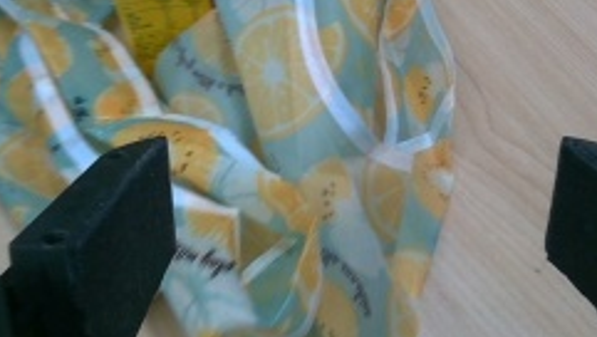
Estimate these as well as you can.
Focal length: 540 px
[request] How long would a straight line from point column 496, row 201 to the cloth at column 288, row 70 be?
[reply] 11.9 cm
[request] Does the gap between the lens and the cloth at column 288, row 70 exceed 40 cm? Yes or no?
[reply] no
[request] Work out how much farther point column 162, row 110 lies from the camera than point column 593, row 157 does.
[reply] 15.0 cm
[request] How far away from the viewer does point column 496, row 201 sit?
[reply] 24.7 cm
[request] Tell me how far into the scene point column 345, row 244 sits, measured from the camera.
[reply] 19.7 cm
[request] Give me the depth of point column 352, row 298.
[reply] 19.8 cm
